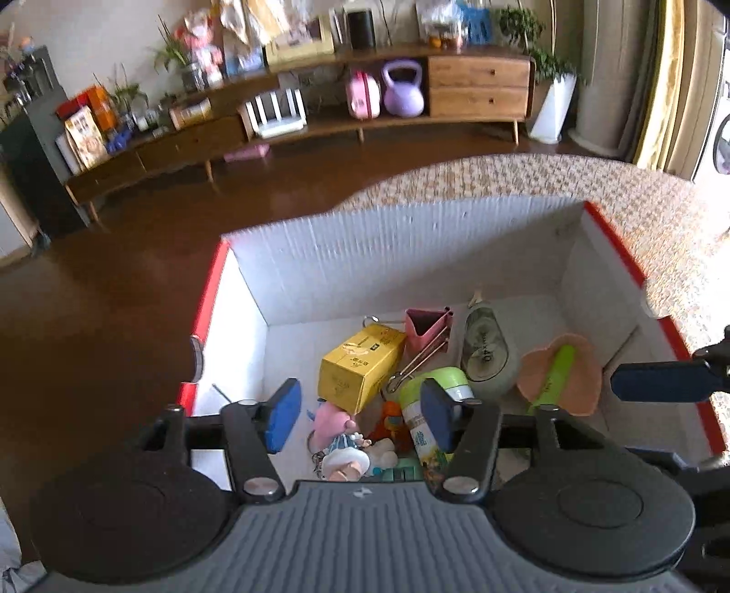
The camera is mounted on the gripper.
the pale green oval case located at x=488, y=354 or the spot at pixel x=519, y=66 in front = pale green oval case located at x=488, y=354
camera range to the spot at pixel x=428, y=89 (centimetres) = 127
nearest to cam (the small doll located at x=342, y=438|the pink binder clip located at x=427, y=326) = small doll
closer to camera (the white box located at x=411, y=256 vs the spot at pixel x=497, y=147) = white box located at x=411, y=256
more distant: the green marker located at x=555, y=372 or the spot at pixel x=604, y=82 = spot at pixel x=604, y=82
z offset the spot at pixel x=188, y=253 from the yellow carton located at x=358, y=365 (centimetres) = 102
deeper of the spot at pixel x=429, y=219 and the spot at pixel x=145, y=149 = spot at pixel x=145, y=149
